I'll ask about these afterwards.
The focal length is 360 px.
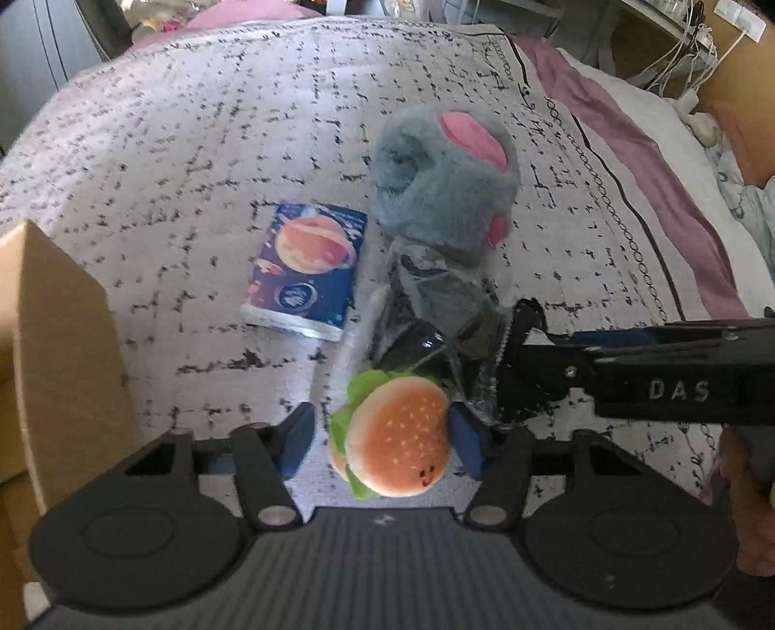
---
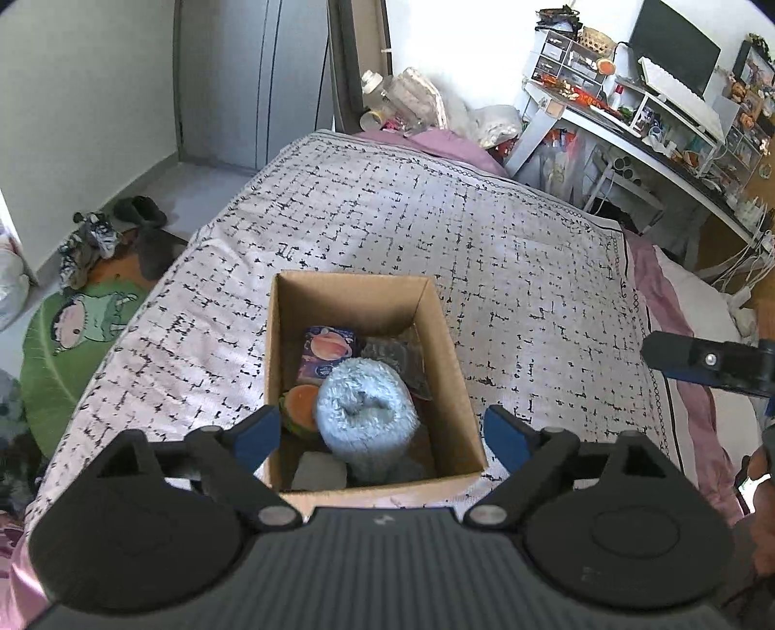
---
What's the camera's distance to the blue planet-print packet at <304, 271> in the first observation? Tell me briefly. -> Around 17.3cm.
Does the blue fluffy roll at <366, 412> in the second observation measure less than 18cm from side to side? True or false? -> True
